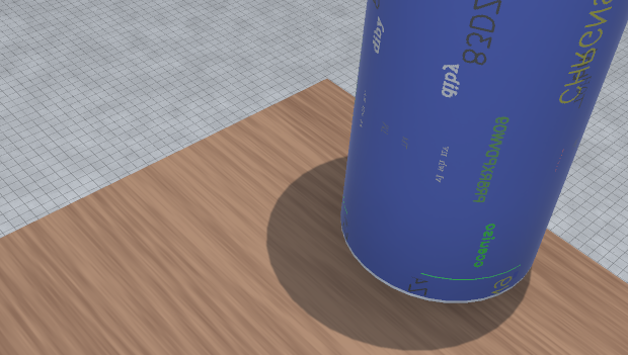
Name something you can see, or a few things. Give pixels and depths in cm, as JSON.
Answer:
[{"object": "can", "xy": [476, 101], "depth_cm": 14.6}]

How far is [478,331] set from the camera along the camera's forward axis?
0.19 meters

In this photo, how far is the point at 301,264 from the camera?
0.652ft

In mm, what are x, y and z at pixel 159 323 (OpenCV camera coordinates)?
(-36, 34, 183)

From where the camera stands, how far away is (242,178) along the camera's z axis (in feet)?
0.72

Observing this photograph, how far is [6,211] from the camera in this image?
147.5cm

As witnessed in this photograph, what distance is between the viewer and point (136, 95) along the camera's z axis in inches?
69.39

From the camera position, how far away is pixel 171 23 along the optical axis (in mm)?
1992

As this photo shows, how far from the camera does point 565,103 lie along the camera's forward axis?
0.15 m

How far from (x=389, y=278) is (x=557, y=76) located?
0.225 ft

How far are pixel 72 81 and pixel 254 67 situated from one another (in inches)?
16.61

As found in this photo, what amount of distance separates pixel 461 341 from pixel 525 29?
82 mm

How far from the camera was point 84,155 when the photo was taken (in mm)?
1605

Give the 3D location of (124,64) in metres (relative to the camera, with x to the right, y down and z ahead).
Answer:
(-0.451, -0.270, 1.848)
